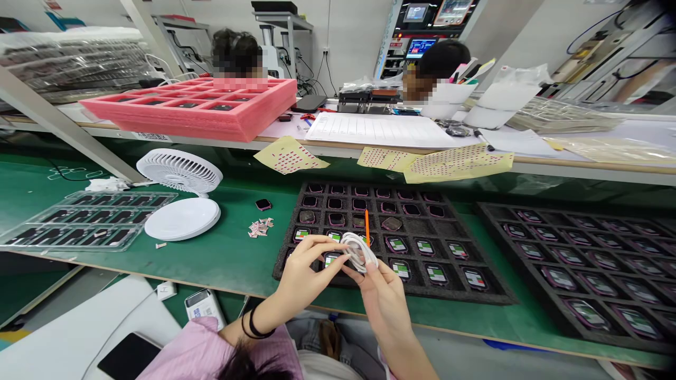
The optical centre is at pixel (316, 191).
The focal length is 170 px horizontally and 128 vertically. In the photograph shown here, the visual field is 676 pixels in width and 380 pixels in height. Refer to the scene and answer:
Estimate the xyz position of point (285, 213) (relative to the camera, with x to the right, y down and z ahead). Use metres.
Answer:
(-0.090, 0.085, 0.487)

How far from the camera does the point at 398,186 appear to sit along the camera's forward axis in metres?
0.544

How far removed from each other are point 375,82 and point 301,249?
1.835 feet

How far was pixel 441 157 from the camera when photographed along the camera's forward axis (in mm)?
344

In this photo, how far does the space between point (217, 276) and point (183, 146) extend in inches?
37.47

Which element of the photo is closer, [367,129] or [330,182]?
[367,129]

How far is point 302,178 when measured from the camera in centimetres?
95.5

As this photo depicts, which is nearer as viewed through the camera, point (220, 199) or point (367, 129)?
point (367, 129)

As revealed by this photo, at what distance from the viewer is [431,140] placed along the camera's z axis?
34.3 cm

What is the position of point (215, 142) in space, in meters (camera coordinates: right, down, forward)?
(-0.250, -0.159, 0.417)

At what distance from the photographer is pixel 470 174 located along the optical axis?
0.371 m

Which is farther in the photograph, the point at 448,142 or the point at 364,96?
the point at 364,96

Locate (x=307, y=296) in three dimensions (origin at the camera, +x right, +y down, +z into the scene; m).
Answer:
(-0.011, 0.169, 0.205)

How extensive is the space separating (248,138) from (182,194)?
388mm

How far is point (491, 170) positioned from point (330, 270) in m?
0.414

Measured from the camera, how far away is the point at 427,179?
0.408 metres

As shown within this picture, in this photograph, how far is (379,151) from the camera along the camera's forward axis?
355 millimetres

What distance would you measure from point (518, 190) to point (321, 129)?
144.1cm

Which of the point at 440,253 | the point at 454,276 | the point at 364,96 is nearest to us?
the point at 454,276

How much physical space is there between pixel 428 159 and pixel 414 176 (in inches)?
2.77

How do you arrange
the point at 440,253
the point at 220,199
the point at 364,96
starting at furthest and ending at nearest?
the point at 220,199, the point at 364,96, the point at 440,253

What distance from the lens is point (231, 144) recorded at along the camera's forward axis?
411 mm

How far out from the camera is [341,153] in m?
0.376
